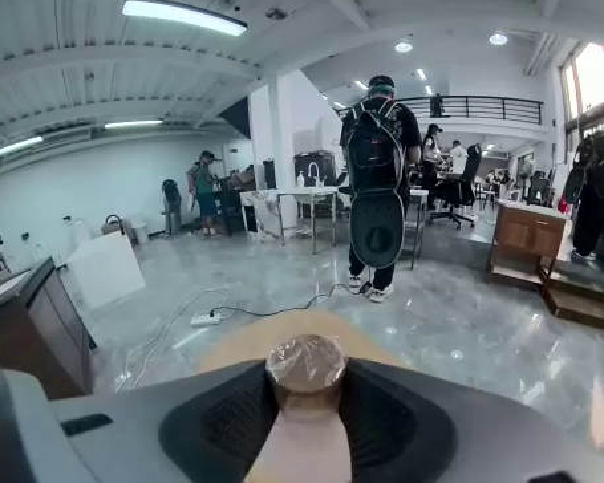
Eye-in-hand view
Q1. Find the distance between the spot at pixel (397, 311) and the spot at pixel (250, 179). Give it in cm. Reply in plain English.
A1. About 368 centimetres apart.

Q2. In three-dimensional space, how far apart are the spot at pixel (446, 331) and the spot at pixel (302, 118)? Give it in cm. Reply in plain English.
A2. Approximately 470 centimetres.

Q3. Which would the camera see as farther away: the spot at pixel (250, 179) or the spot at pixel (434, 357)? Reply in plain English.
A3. Probably the spot at pixel (250, 179).

